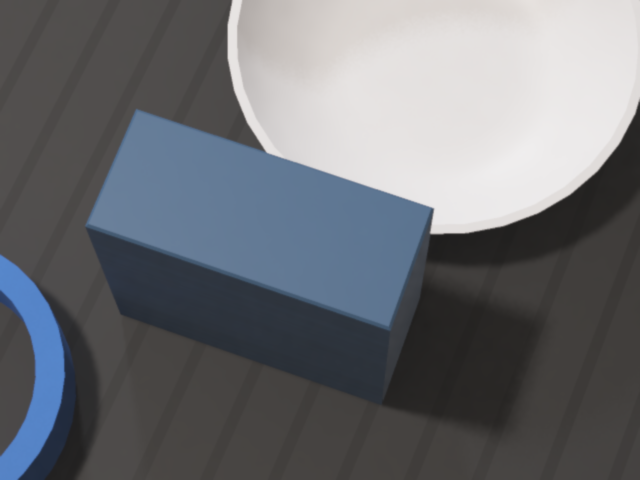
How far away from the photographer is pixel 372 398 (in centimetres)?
51.9

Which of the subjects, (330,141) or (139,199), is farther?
(330,141)

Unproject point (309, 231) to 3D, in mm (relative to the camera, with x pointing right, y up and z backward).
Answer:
(-3, 2, -455)

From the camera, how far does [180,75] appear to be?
0.564 meters

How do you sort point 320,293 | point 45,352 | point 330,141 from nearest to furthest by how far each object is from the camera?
point 320,293 → point 45,352 → point 330,141

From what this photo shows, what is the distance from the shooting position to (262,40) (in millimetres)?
549

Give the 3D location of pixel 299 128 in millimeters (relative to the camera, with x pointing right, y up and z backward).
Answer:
(-7, 37, -543)

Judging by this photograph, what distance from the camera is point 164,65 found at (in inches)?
22.25

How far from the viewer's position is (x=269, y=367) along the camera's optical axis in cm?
52.8

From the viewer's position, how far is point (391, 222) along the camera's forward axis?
1.495ft

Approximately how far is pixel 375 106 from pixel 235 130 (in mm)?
48

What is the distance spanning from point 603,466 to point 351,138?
136 millimetres

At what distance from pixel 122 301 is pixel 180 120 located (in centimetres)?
7.4

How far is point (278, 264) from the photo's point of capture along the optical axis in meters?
0.452

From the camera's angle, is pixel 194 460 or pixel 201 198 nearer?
pixel 201 198

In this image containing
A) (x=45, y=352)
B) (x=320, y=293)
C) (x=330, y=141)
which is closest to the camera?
(x=320, y=293)

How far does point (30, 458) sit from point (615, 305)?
7.59 inches

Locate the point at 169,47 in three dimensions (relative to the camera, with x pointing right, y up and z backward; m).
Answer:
(-0.052, 0.066, -0.567)

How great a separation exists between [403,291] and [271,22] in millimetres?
141

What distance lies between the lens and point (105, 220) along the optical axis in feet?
1.498

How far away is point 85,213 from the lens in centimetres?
54.7
